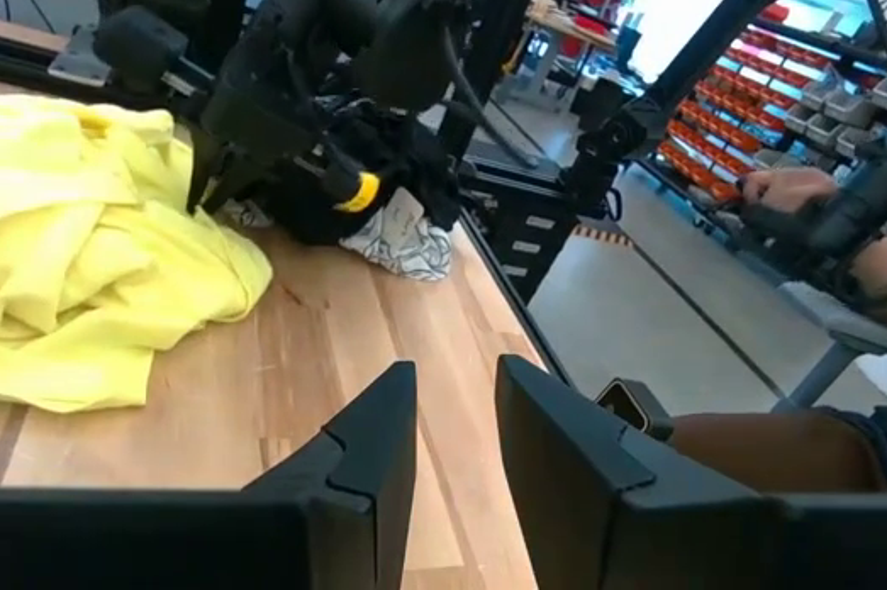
Depth-wise, along the approach, the garment located at (51,261) lies in front of the fingers by 17 cm.
The TCP must translate sideways to align with the garment located at (51,261), by 19 cm to the left.
